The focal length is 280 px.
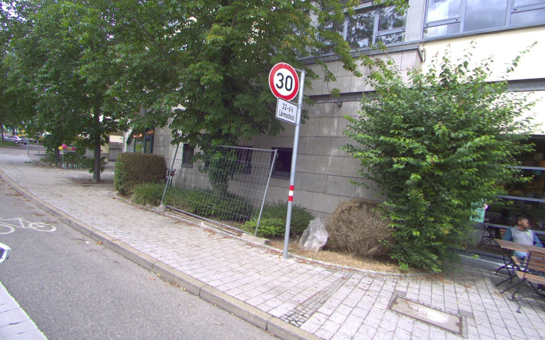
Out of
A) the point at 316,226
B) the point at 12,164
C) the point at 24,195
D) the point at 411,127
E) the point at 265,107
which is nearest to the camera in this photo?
the point at 411,127

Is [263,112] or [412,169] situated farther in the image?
[263,112]

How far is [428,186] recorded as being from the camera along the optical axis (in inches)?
185

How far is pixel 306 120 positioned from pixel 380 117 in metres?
2.70

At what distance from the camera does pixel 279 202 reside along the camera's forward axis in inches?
320

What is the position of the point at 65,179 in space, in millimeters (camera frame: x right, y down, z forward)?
(-9199, 66, 12379)

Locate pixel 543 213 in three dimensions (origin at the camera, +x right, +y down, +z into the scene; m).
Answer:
(8.06, 1.02, 8.36)

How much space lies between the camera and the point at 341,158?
7.48 m

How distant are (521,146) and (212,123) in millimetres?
6228

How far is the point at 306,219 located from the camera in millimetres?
6771

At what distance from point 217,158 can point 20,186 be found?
23.8ft

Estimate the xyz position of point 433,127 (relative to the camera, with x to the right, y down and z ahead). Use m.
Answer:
(2.52, -0.77, 4.44)

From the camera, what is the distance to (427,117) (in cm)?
471

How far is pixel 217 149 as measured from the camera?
7.34 metres

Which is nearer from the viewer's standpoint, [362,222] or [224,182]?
[362,222]

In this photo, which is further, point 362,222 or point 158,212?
point 158,212

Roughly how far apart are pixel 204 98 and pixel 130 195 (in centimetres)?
461

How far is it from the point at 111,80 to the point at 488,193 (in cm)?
852

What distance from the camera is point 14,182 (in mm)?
9663

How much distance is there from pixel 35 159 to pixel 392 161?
25.4m

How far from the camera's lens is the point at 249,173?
365 inches

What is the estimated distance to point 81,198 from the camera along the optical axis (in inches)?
332

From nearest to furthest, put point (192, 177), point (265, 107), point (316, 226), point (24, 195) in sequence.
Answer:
point (316, 226), point (265, 107), point (24, 195), point (192, 177)
